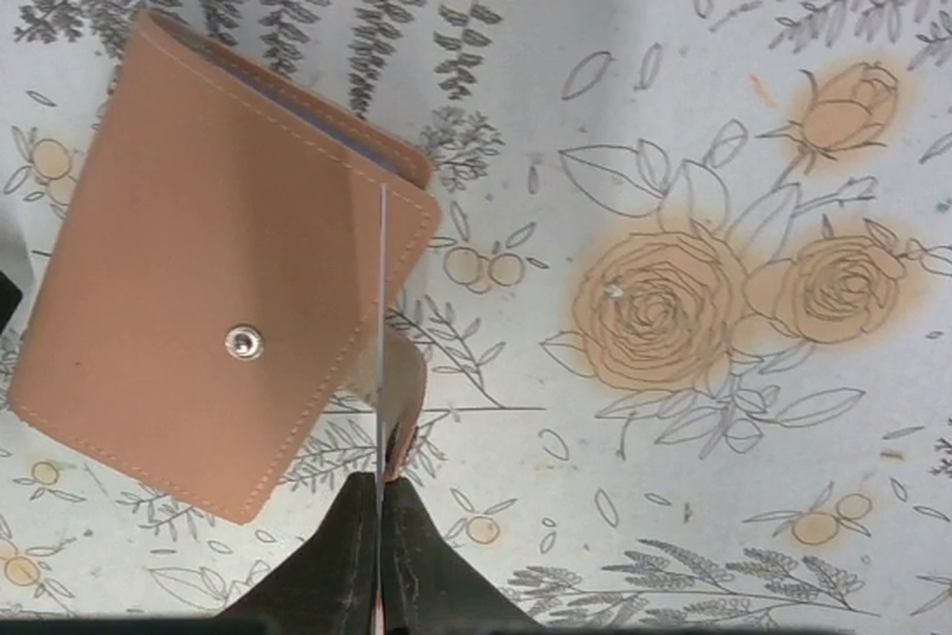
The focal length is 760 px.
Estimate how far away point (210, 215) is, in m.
0.168
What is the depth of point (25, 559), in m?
0.243
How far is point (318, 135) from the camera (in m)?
0.159
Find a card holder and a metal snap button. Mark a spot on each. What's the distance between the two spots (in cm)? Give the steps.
Card holder: at (217, 259), depth ≈ 17.3 cm
Metal snap button: at (241, 341), depth ≈ 18.1 cm
Gap in the image plane ≈ 1.9 cm
Depth gap = 18.1 - 17.3 = 0.8 cm
Total distance = √(gap in the image plane² + depth gap²) = √(1.9² + 0.8²) = 2.1 cm
